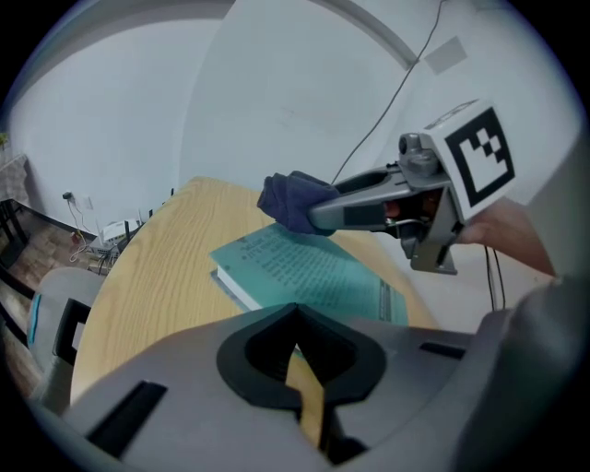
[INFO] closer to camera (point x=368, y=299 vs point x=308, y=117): point x=368, y=299
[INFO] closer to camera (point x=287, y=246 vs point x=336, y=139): point x=287, y=246
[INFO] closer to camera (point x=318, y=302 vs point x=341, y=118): point x=318, y=302
